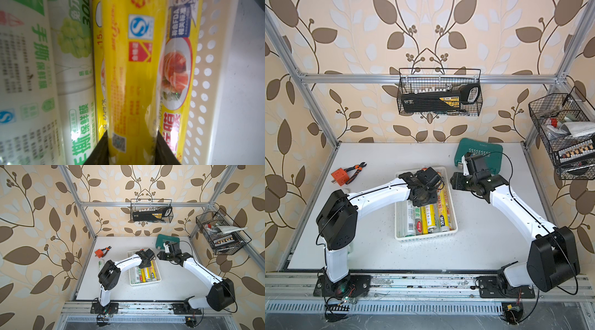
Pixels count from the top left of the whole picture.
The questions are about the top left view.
Aiming the tool tip at the white basket seen at column 203, row 86 without moving forward requires 0.094 metres to the right and 0.029 metres up.
The forward distance from the fingertips along the tool axis to the white basket seen at column 203, row 86 is 0.043 metres.
